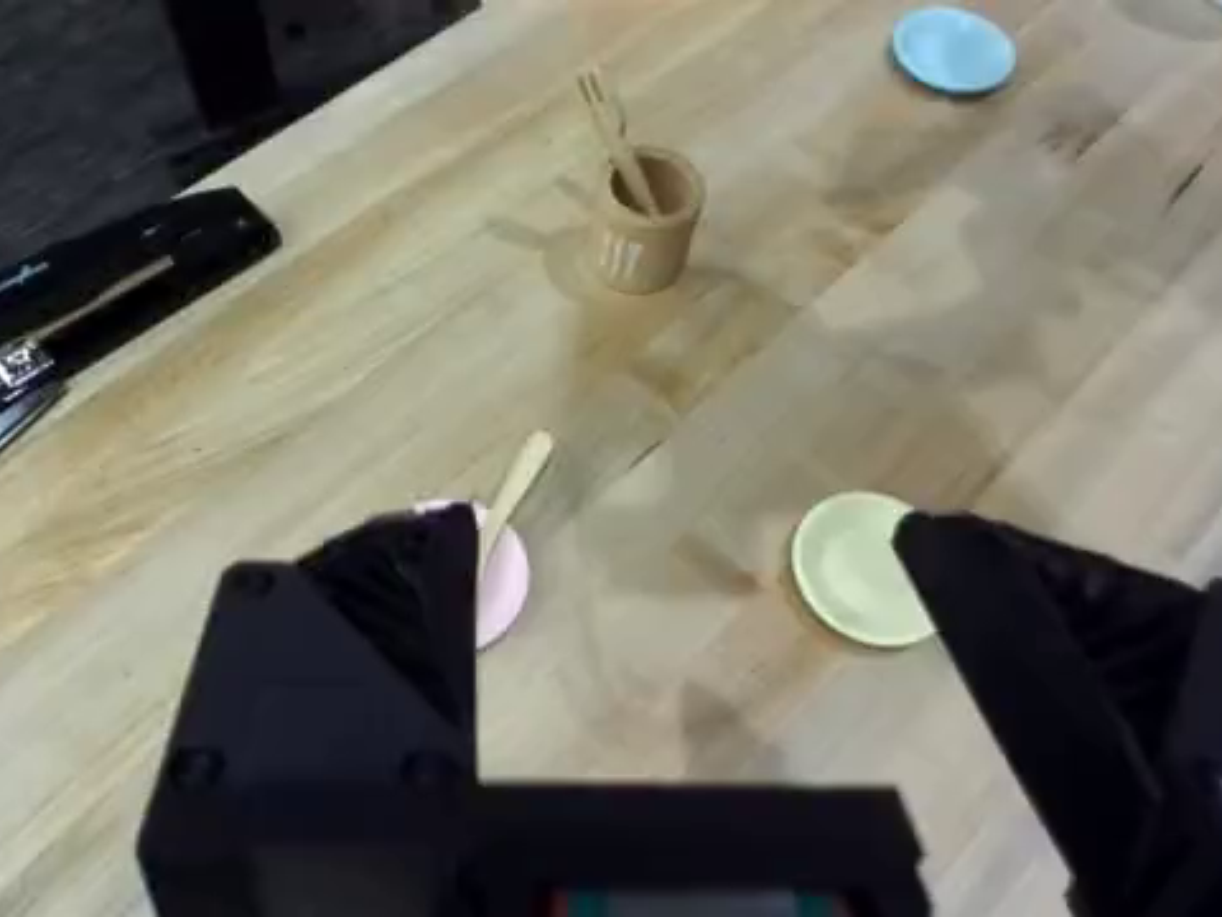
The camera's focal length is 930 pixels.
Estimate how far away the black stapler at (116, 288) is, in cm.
49.0
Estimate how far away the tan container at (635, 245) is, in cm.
50.6
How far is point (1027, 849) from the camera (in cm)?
40.6
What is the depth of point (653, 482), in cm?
48.4
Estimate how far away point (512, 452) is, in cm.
49.2
